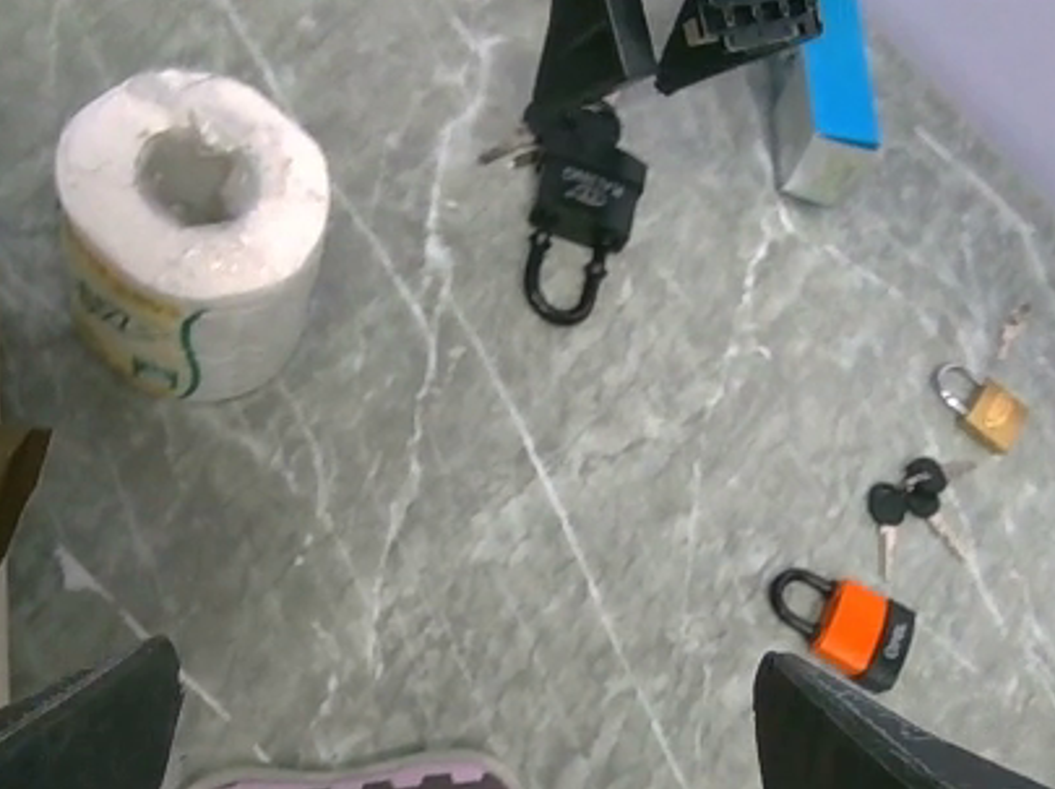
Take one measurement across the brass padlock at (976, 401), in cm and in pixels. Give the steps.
Physical size ≈ 5.9 cm
Opposite edges: (935, 371), (1019, 434)
Size in the image = √((1019 − 935)² + (434 − 371)²) = 105 px
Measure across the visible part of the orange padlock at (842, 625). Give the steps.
Physical size ≈ 7.5 cm
Opposite edges: (768, 588), (908, 658)
Size in the image = √((908 − 768)² + (658 − 588)²) = 157 px
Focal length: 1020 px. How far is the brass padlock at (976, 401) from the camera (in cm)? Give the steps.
Depth = focal length × physical size ÷ size in the image = 1020 × 5.9 ÷ 105 = 57.3 cm
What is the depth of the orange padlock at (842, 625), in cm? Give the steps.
Depth = focal length × physical size ÷ size in the image = 1020 × 7.5 ÷ 157 = 48.7 cm
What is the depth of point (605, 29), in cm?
41.8
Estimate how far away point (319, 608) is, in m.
0.443
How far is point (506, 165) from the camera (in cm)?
54.0
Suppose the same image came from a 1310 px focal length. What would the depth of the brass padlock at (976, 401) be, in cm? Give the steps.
Depth = focal length × physical size ÷ size in the image = 1310 × 5.9 ÷ 105 = 73.6 cm
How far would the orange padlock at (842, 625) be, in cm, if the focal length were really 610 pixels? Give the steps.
Depth = focal length × physical size ÷ size in the image = 610 × 7.5 ÷ 157 = 29.1 cm
